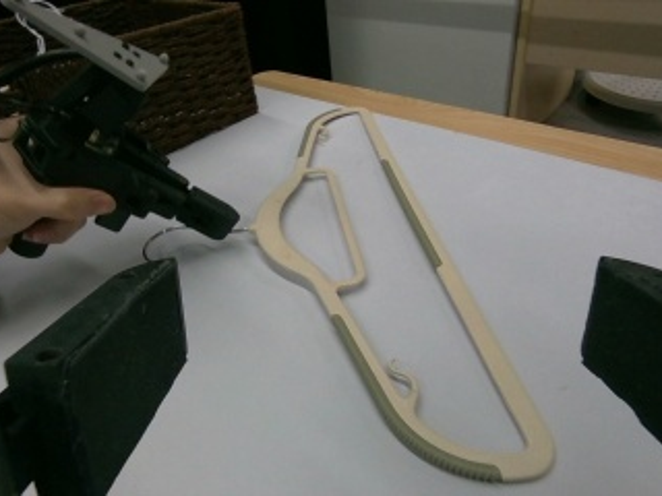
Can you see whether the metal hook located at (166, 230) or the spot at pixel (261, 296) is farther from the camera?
metal hook located at (166, 230)
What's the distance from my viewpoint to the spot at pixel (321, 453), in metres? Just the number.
0.211
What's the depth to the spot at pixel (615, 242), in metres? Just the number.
0.294
